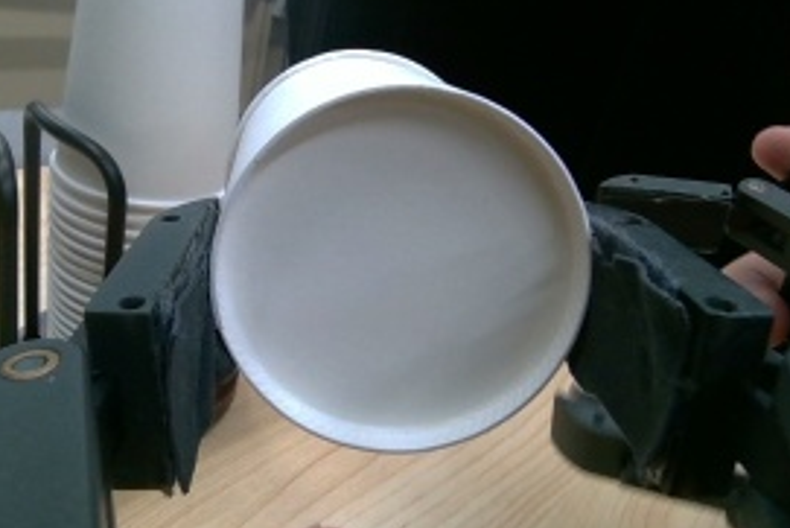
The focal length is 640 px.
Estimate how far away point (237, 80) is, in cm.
24.6
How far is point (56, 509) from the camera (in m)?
0.050
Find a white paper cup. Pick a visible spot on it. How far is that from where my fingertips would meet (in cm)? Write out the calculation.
Where the fingertips would meet: at (386, 250), depth ≈ 11.2 cm
White paper cup: at (400, 266), depth ≈ 9.5 cm
Forward = object depth - fingertip depth = 9.5 - 11.2 = -1.7 cm
Right of the fingertips ≈ 0.1 cm
Down from the fingertips ≈ 0.2 cm
Distance = √(forward² + right² + down²) = √((-1.7)² + 0.1² + 0.2²) = 1.7 cm
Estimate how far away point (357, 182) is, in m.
0.092
